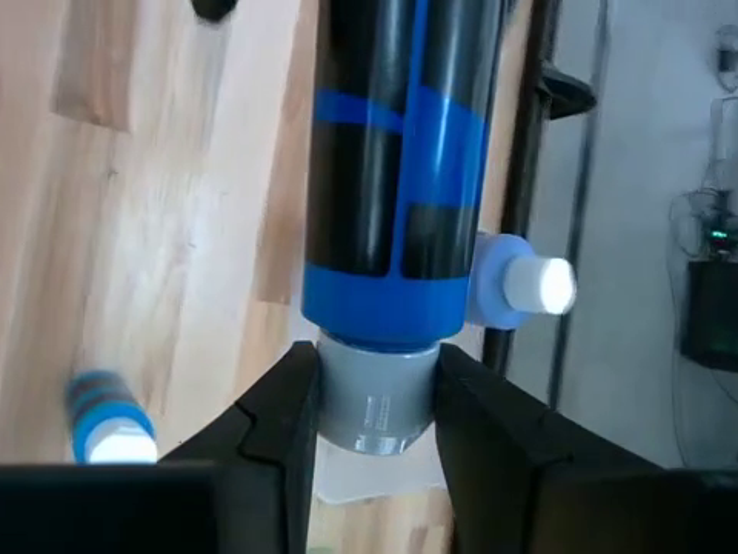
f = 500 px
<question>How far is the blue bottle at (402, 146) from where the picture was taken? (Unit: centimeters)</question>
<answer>Approximately 8.4 cm.</answer>
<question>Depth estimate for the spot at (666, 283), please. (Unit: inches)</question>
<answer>97.5 in, roughly.</answer>
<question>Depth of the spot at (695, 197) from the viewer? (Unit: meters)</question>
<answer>I'd estimate 2.596 m.</answer>
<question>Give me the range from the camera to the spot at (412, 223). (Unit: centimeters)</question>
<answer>Depth: 8.7 cm.</answer>
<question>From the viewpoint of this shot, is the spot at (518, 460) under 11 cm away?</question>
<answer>Yes</answer>
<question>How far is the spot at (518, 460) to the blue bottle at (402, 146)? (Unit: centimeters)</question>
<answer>Somewhere around 5.1 cm.</answer>
